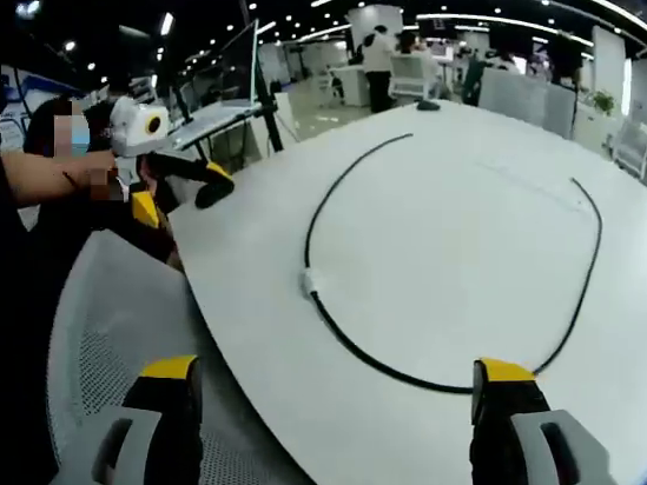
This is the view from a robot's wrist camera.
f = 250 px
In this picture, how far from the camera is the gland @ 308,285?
29.5cm
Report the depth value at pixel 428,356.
20.6cm
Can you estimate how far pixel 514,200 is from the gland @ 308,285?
38.5cm
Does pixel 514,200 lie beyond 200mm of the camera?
yes
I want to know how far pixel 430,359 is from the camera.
20.3cm
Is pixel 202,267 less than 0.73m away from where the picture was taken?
yes
